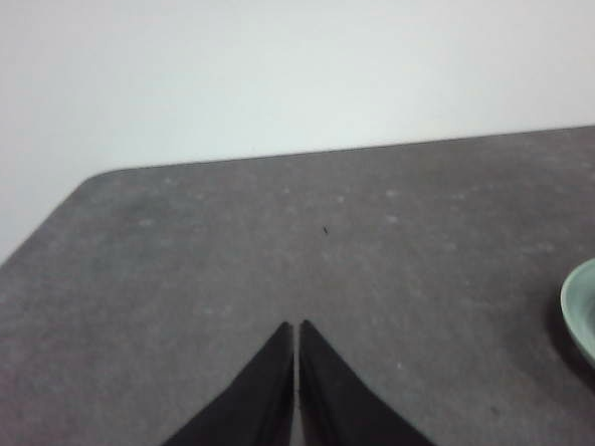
Input: Ranking pixel (x=455, y=147) and pixel (x=464, y=403) by distance from the camera, which comes out farther? Use a full sentence.
Output: Between pixel (x=455, y=147) and pixel (x=464, y=403), the more distant from the lens is pixel (x=455, y=147).
Input: Ranking pixel (x=284, y=341) and pixel (x=426, y=219) by distance from the camera, which comes out farther? Use a full sentence.
Output: Between pixel (x=284, y=341) and pixel (x=426, y=219), the more distant from the lens is pixel (x=426, y=219).
Input: Ranking pixel (x=393, y=313) and pixel (x=95, y=45) by distance from the camera, which comes out farther? Use a full sentence.
Output: Between pixel (x=393, y=313) and pixel (x=95, y=45), the more distant from the lens is pixel (x=95, y=45).
